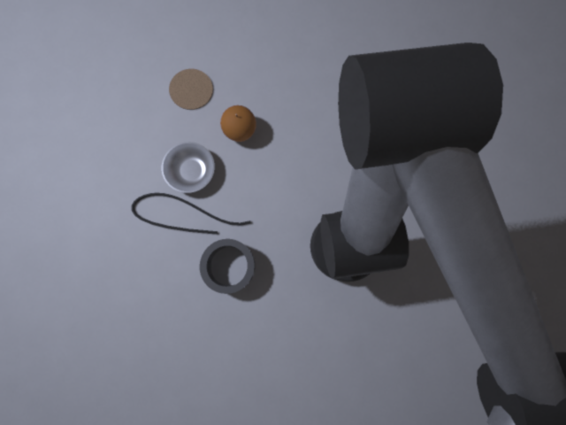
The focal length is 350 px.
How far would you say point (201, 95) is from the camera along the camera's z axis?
75.4 cm

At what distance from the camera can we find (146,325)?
68.0cm

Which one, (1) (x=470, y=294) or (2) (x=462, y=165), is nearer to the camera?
(2) (x=462, y=165)

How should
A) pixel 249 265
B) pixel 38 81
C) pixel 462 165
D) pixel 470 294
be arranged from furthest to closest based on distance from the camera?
pixel 38 81, pixel 249 265, pixel 470 294, pixel 462 165

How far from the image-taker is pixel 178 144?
2.330 feet

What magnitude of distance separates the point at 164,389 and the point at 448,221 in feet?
1.955

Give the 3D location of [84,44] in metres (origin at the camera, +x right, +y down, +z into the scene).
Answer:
(-0.434, -0.366, 0.767)

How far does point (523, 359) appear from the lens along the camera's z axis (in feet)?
1.388

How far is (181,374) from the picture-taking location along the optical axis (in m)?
0.669

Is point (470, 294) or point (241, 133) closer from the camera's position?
point (470, 294)

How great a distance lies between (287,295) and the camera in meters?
0.699

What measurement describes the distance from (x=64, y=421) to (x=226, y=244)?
441 mm

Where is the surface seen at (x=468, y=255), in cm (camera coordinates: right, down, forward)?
(19.3, 4.5, 36.6)

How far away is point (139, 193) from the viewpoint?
0.720 meters

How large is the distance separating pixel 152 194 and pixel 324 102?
413 mm

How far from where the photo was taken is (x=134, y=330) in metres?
0.678

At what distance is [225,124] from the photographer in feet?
2.264

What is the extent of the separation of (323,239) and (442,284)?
294 mm

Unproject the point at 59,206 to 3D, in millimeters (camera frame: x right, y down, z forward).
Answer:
(-452, -12, 710)

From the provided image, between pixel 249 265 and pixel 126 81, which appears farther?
pixel 126 81

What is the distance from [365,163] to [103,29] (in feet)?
2.445

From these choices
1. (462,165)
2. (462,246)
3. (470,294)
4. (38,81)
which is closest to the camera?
(462,165)

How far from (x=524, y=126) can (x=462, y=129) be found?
2.021 ft
